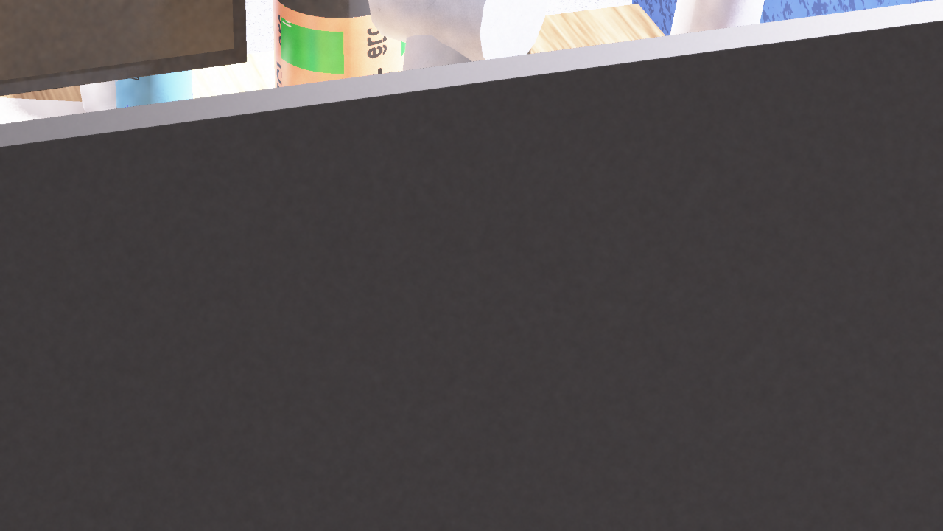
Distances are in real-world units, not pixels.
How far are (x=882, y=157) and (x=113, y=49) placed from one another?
2.564 ft

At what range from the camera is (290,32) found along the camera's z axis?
83.00 inches

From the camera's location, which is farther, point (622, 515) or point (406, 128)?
point (622, 515)

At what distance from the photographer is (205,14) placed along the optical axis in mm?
2122

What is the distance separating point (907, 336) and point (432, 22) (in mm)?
332

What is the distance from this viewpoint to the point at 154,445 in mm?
1410

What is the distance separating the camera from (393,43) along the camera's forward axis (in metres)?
2.118

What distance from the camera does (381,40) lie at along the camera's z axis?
210.8cm

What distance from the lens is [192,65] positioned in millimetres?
2137

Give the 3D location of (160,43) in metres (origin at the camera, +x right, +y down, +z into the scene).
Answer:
(-0.203, -0.145, 2.121)

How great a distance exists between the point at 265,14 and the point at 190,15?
7.490 ft

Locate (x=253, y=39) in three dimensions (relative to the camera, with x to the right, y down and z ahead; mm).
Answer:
(-291, -301, 4325)

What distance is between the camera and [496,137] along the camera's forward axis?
1.389 metres

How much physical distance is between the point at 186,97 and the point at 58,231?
2.939 feet

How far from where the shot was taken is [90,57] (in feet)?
6.921

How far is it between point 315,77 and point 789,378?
2.236 ft

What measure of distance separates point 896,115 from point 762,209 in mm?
73

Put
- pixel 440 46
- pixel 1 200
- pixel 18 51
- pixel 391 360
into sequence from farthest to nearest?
pixel 18 51
pixel 440 46
pixel 391 360
pixel 1 200

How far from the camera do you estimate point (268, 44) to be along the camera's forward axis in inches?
169.75

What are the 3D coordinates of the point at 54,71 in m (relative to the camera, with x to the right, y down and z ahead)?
(-0.271, -0.126, 2.106)

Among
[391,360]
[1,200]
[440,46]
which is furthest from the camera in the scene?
[440,46]

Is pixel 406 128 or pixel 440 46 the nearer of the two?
pixel 406 128

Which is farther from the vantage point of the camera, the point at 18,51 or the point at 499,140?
the point at 18,51
